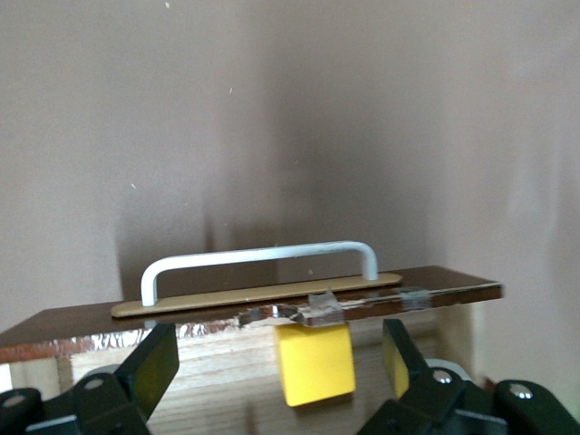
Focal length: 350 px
Prompt: In this picture, how far from the camera is the point at column 42, row 285? Round it. Say it as you would aloud.
Response: thirty-six centimetres

Prompt: I'd like to know the distance between the point at column 411, row 352 and the point at column 166, row 311. Round it. Say it as you would aloud.
Response: sixteen centimetres

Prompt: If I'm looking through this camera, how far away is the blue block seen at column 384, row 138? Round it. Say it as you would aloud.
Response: no blue block in this image

Prompt: Point to the yellow block.
Response: column 314, row 363

